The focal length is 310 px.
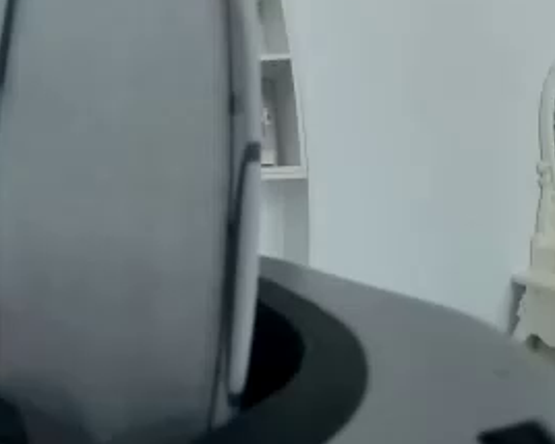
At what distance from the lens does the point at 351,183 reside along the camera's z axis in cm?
101.0

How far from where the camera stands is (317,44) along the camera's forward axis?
3.318ft

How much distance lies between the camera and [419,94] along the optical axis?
1017mm

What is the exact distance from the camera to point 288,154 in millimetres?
937

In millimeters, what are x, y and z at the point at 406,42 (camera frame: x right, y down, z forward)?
(523, -589, 1098)

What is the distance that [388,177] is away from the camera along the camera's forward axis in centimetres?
102.3

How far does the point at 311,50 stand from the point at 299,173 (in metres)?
0.466

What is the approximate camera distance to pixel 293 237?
1031 mm

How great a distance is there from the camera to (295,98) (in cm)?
82.1

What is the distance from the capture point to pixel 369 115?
0.970m

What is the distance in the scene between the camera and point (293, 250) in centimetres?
103.3

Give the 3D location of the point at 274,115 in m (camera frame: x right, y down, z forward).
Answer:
(0.004, -0.322, 0.981)

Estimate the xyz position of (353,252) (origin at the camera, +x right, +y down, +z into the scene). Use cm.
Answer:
(21.9, 9.0, 102.9)

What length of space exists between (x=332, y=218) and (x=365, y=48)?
0.589 metres
